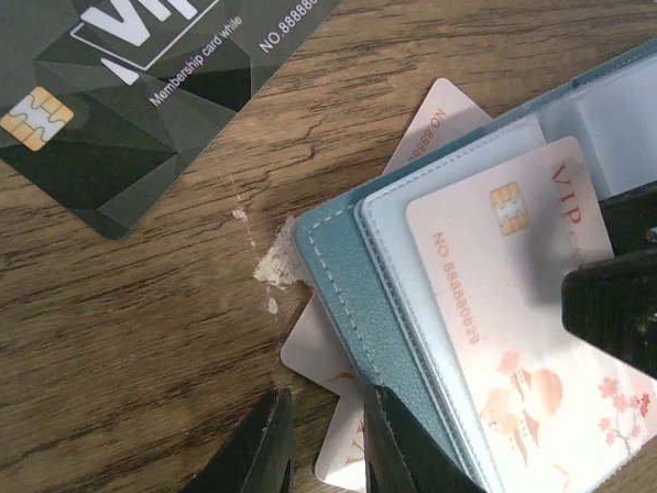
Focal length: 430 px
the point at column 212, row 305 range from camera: 94 millimeters
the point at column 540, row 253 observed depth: 106 millimeters
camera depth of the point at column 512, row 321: 103 millimeters
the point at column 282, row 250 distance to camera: 100 millimeters
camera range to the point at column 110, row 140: 90 millimeters
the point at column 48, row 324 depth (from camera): 83 millimeters
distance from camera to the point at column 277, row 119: 102 millimeters
